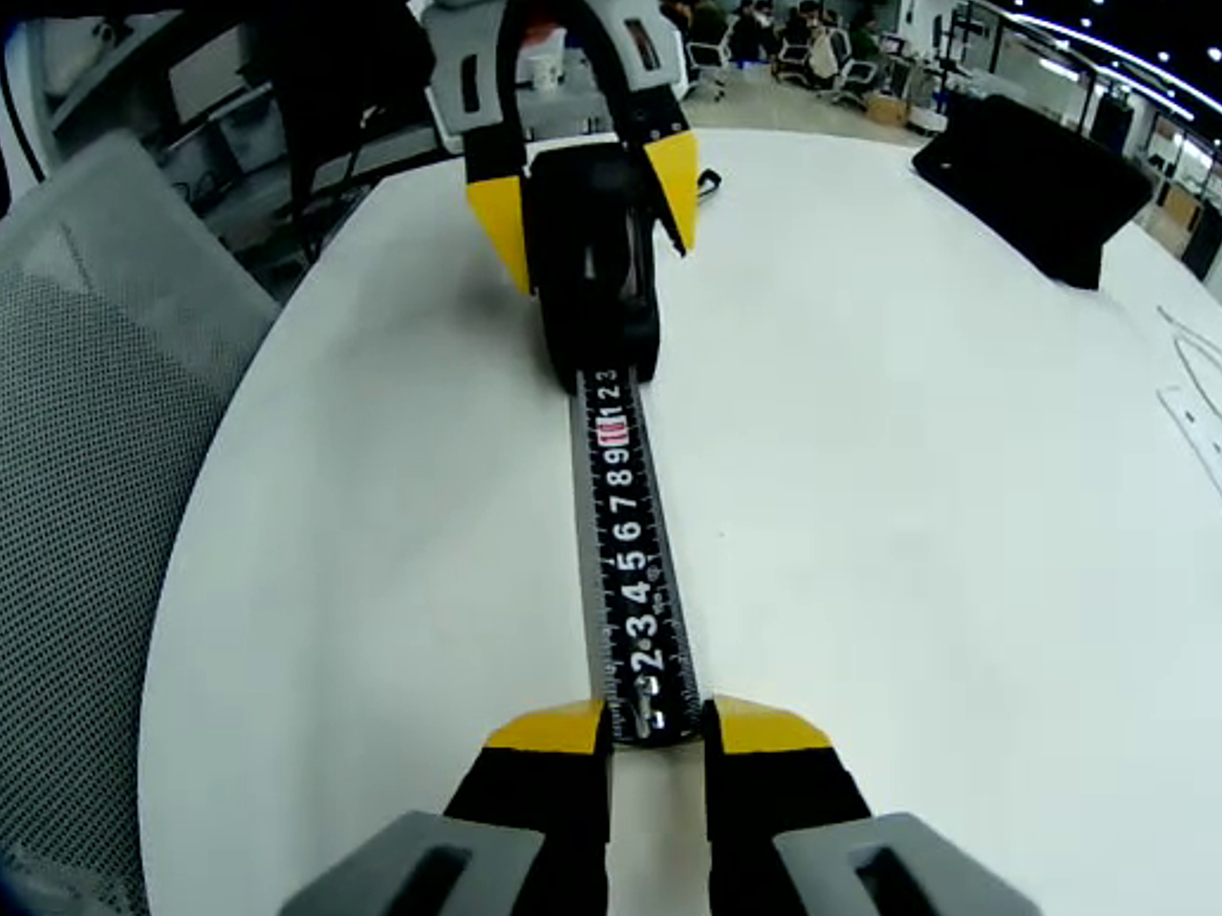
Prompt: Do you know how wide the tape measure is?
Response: 0.025 metres.

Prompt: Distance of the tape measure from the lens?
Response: 0.131 metres.

